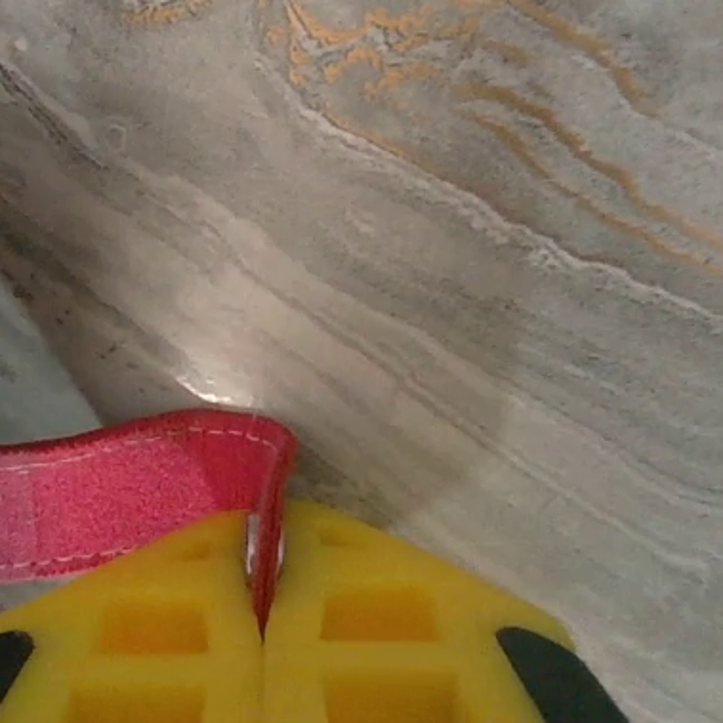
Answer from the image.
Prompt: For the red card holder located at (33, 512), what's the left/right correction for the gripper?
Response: It's 1.2 inches to the left.

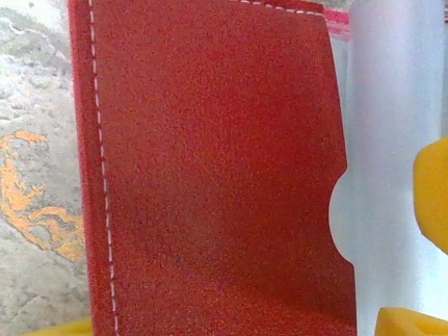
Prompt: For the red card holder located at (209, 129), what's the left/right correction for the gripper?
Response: It's 0.4 inches to the left.

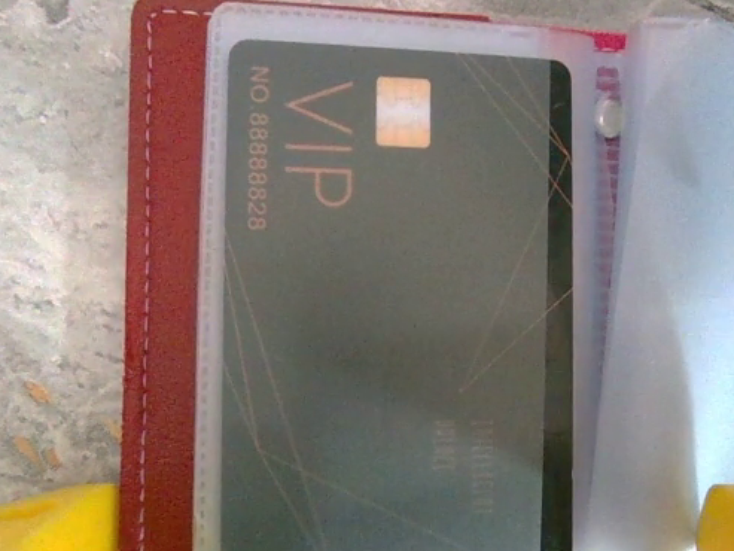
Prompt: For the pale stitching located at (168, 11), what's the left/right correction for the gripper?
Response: It's 1.5 inches to the left.

